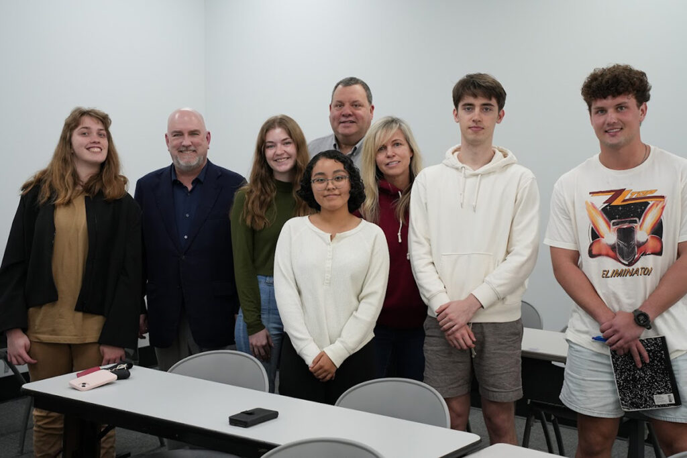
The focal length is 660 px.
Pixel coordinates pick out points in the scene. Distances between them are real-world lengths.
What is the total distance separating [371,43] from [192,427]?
4176 millimetres

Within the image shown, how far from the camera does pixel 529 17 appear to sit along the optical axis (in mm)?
4758

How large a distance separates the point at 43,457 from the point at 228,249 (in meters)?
1.31

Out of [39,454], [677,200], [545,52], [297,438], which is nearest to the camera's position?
[297,438]

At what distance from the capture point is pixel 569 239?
259 cm

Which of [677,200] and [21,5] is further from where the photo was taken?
[21,5]

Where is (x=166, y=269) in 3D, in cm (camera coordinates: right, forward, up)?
(-90, 335, -20)

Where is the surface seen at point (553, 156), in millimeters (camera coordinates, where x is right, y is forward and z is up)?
(1493, 4699, 514)

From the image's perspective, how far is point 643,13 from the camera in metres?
4.33

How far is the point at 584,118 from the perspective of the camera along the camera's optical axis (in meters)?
4.55

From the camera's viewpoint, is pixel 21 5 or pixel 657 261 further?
pixel 21 5

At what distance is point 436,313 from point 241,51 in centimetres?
450

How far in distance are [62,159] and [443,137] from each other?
294cm

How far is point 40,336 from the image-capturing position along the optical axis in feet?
10.3

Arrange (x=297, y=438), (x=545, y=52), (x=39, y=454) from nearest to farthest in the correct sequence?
(x=297, y=438) < (x=39, y=454) < (x=545, y=52)

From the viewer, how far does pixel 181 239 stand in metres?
3.36

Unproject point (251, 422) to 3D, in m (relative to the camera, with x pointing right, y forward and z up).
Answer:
(-0.29, 2.07, -0.60)

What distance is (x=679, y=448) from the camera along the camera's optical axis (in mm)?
2359

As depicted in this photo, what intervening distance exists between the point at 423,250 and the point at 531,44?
2661mm

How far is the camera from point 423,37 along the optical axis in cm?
525

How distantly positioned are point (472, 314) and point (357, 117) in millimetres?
1313

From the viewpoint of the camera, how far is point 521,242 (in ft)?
8.72

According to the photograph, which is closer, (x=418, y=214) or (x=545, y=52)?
(x=418, y=214)
